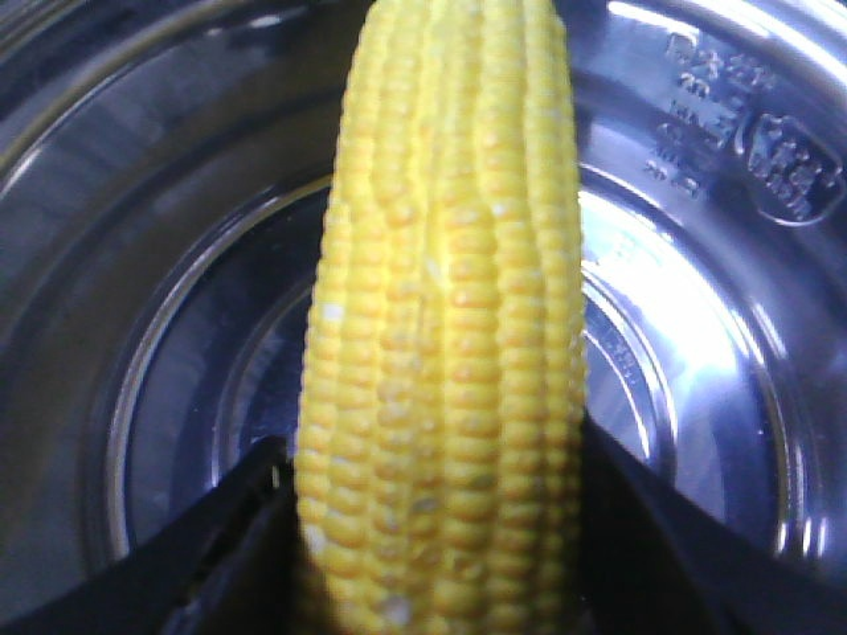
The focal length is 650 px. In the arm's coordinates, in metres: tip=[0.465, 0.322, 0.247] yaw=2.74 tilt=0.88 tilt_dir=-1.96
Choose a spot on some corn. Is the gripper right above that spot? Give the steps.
Corn: at (444, 304)
Spot straight below the gripper: (436, 480)
Offset right in the image ≈ 0.002 m
Offset up in the image ≈ 0.015 m
Image right, in the arm's axes = (cos(yaw), sin(yaw)) = (cos(2.74), sin(2.74)) = (-0.920, 0.391)
Image up, in the arm's axes = (-sin(yaw), cos(yaw)) = (-0.391, -0.920)
Move = offset right · image right + offset up · image up = 0.002 · (-0.920, 0.391) + 0.015 · (-0.391, -0.920) = (-0.008, -0.013) m
New position = tip + move = (0.465, 0.322) + (-0.008, -0.013) = (0.457, 0.309) m
Length of the move = √((-0.008)² + (-0.013)²) = 0.015 m
Lined up (within 0.02 m)? 0.015 < 0.02, so yes
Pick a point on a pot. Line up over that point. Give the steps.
Pot: at (160, 265)
Spot straight below the gripper: (436, 480)
Offset right in the image ≈ -0.077 m
Offset up in the image ≈ 0.073 m
Image right, in the arm's axes = (cos(yaw), sin(yaw)) = (cos(2.74), sin(2.74)) = (-0.920, 0.391)
Image up, in the arm's axes = (-sin(yaw), cos(yaw)) = (-0.391, -0.920)
Move = offset right · image right + offset up · image up = -0.077 · (-0.920, 0.391) + 0.073 · (-0.391, -0.920) = (0.042, -0.097) m
New position = tip + move = (0.465, 0.322) + (0.042, -0.097) = (0.507, 0.225) m
Length of the move = √(0.042² + (-0.097)²) = 0.106 m
Lined up before the move (within 0.02 m)? 0.106 ≥ 0.02, so no
